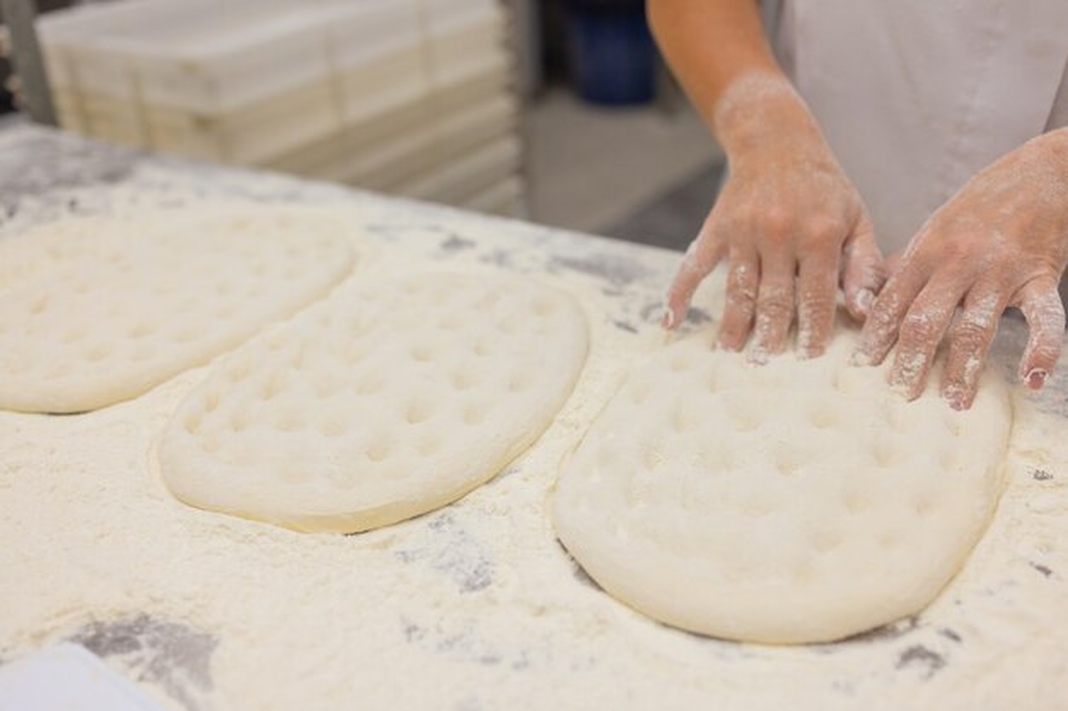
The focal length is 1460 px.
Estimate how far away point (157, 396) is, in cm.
105.2
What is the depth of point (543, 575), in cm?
86.8
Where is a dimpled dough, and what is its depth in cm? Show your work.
Position in the image: (780, 493)
Endpoints: (555, 500), (998, 486)
Apparent size = sqrt((998 - 555)**2 + (500 - 486)**2) = 443 px
Physical size ~ 27.0 cm
Distance = focal length * physical size / apparent size = 1460 * 27.0 / 443 = 89.0 cm
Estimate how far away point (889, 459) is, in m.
0.914
